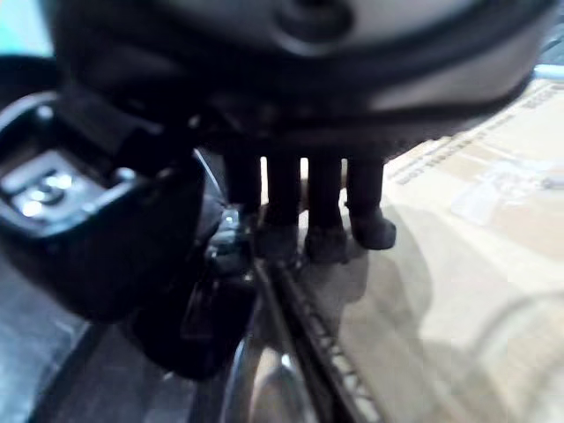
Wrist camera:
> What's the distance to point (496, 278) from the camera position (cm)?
9.3 cm
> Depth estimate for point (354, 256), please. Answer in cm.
10.8 cm
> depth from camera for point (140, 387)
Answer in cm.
8.6 cm
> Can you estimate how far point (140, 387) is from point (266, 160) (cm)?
8.5 cm
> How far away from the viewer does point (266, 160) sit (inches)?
3.7 in
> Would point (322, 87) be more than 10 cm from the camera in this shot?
no
